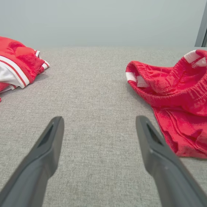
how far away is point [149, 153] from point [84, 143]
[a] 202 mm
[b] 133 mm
[b]

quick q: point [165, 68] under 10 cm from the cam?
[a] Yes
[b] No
[b]

